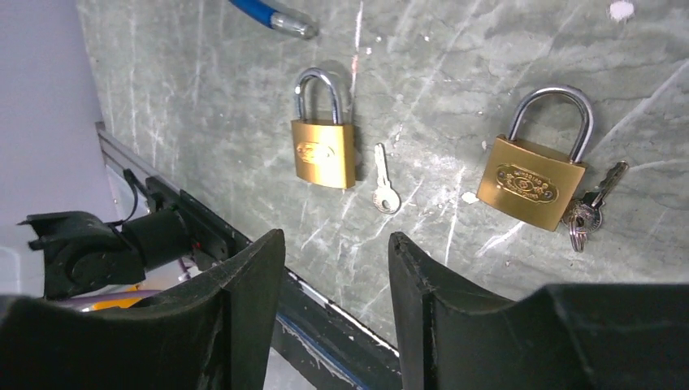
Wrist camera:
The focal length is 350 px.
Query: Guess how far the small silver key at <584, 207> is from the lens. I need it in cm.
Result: 14.6
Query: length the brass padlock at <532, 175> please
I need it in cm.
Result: 5.7
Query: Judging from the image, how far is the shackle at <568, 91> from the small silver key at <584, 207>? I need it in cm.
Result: 4.9
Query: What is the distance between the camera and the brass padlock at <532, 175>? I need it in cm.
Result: 14.6
